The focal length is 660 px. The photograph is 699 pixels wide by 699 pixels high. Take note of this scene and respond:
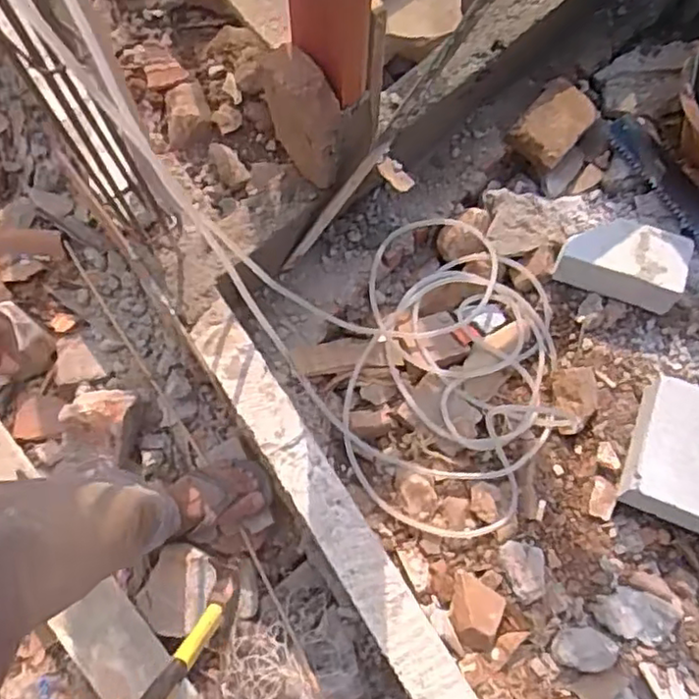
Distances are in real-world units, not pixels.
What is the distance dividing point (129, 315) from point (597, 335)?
0.864 metres

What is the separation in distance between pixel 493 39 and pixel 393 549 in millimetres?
829

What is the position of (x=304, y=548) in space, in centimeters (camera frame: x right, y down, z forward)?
(-7.4, 32.8, 108.6)

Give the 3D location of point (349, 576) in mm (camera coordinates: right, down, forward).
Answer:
(1, 295, 853)

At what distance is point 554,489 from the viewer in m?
1.007

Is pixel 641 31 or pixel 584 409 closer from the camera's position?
pixel 584 409

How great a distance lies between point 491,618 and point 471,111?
852 mm

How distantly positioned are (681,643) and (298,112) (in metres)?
0.904

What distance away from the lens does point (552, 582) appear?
0.974m

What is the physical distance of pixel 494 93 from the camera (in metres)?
1.197

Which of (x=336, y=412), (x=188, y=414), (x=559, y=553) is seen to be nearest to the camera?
(x=559, y=553)

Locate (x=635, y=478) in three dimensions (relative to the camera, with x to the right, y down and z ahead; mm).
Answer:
(406, 183, 935)

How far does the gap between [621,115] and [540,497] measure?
689mm

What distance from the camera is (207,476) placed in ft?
3.706

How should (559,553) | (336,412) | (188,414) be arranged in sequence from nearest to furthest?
(559,553)
(336,412)
(188,414)

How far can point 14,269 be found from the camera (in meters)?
1.311

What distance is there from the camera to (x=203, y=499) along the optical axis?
3.605 feet

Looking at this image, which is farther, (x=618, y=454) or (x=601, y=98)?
(x=601, y=98)

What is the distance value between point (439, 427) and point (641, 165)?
586mm

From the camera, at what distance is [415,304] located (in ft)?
3.636

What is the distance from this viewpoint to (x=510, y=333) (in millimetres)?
1102

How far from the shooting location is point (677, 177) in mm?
1137
